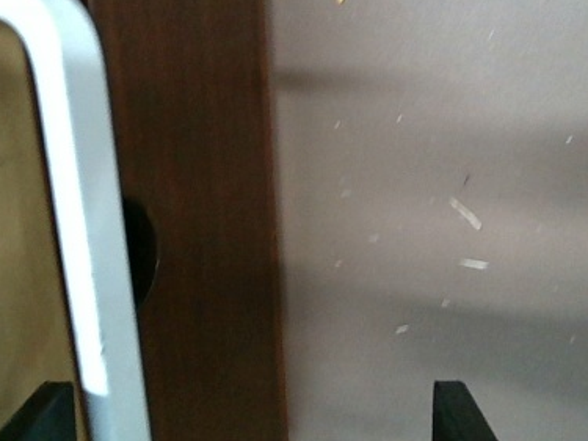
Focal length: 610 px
By my estimate, the handle @ (77, 228) is 13 cm from the camera.
From where the picture was taken, the spot at pixel (457, 77) is about 24 cm away.
A straight line from the handle @ (77, 228) to the spot at pixel (513, 127) would be 17 cm long.
From where the picture was taken, the spot at pixel (74, 113) is about 12 cm away.
